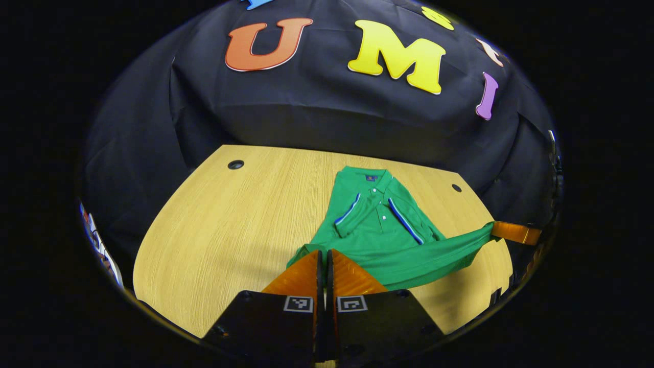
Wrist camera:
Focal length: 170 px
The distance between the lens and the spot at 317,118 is 48.1 cm.
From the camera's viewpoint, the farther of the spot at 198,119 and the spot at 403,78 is the spot at 198,119.
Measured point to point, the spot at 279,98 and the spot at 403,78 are 40.4 cm apart.
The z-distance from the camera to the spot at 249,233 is 27.2 cm.
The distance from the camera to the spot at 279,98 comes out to 42.9 cm.
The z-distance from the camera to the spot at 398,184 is 41.7 cm.
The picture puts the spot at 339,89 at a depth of 40.9 cm.
